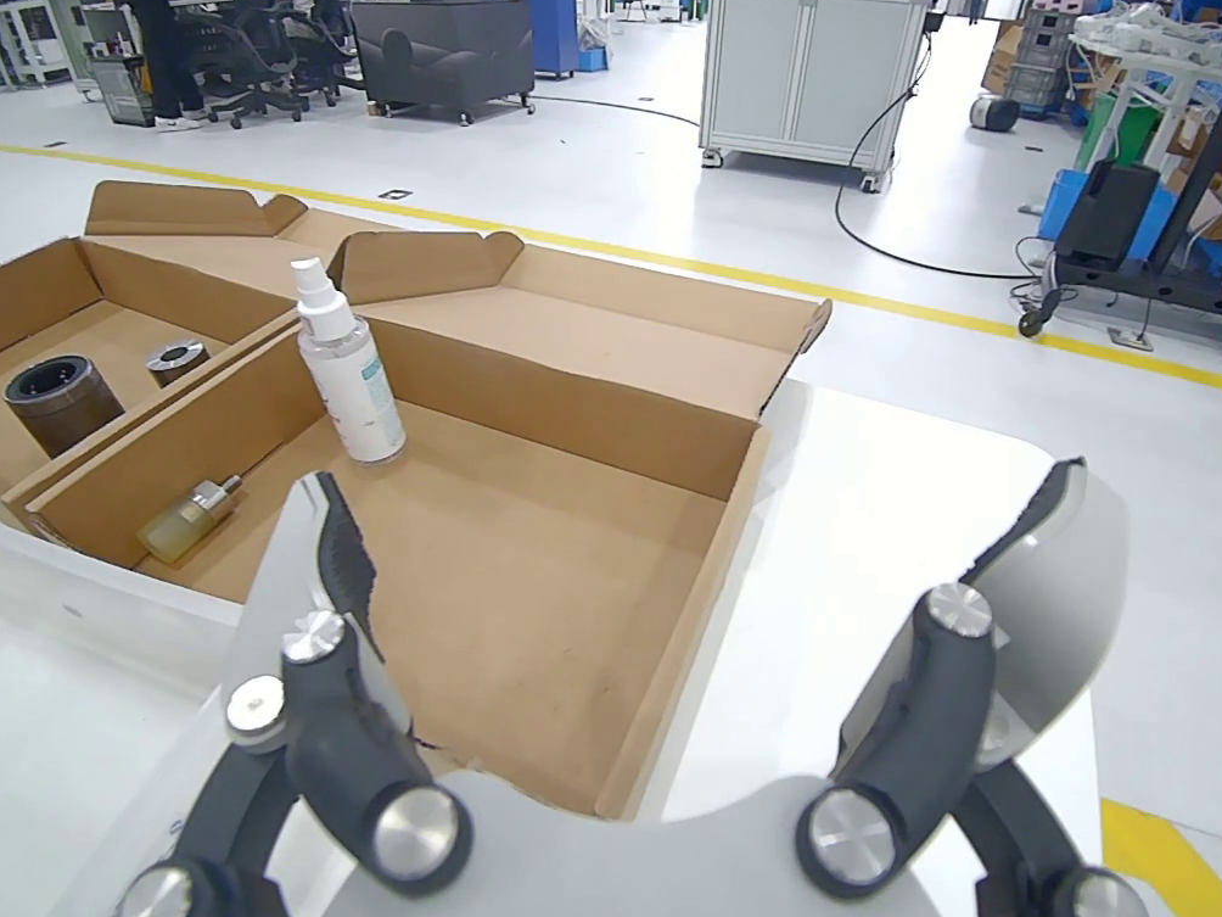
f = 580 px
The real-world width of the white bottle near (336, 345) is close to 39 mm.
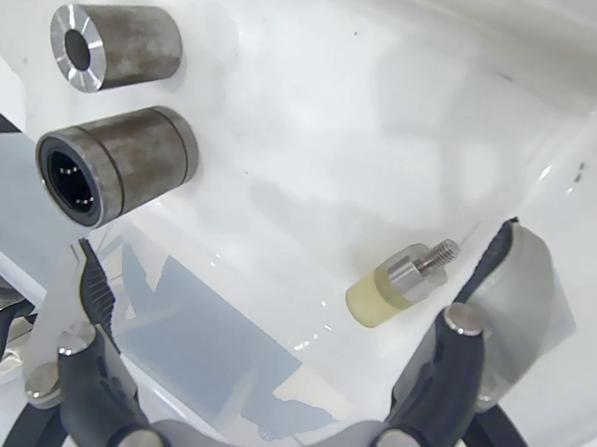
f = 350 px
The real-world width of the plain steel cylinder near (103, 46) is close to 38 mm.
